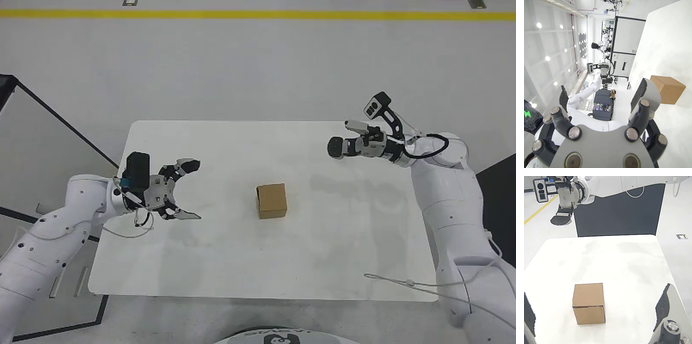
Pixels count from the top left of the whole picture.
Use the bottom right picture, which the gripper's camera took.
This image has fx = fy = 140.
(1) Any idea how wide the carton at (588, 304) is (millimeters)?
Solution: It's about 80 mm across.
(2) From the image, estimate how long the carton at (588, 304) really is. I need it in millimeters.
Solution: Roughly 115 mm.
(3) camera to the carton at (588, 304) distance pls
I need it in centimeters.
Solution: The camera is 35.6 cm from the carton at (588, 304).
